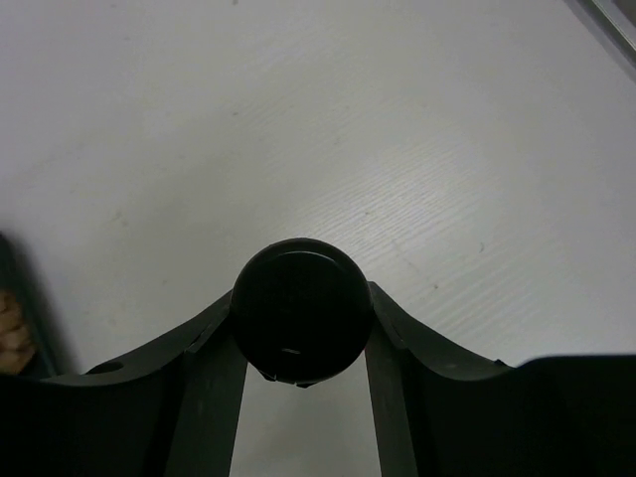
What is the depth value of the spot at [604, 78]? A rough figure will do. I'd say 247 mm.
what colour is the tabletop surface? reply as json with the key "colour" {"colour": "light grey"}
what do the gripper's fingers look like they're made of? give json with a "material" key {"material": "plastic or rubber"}
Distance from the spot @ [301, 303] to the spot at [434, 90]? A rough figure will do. Around 205 mm.
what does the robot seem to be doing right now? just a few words gripping a dark round-topped object
